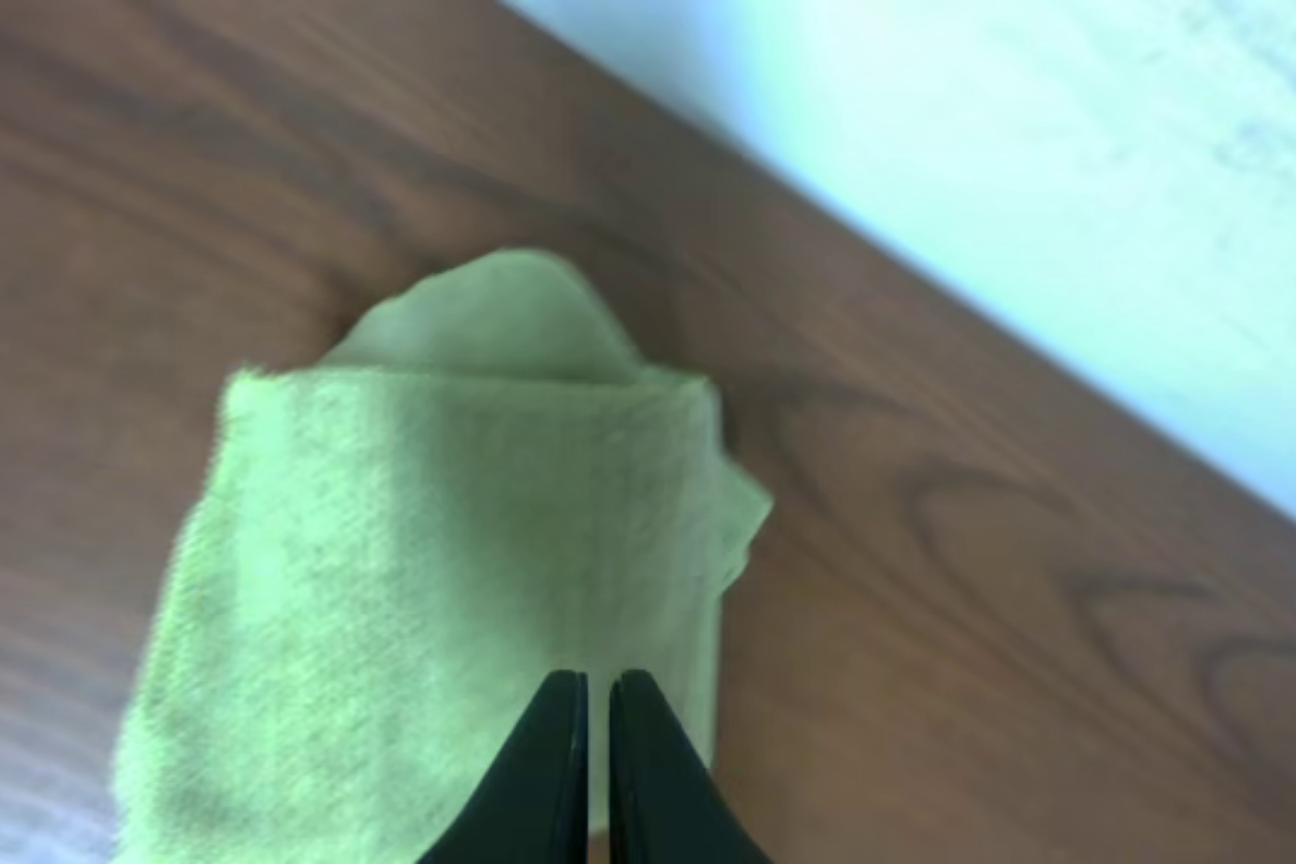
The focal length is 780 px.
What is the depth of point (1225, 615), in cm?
41.0
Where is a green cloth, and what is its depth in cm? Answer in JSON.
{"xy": [478, 514], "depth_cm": 20.5}
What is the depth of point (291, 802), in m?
0.191
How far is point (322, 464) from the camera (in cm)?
19.7
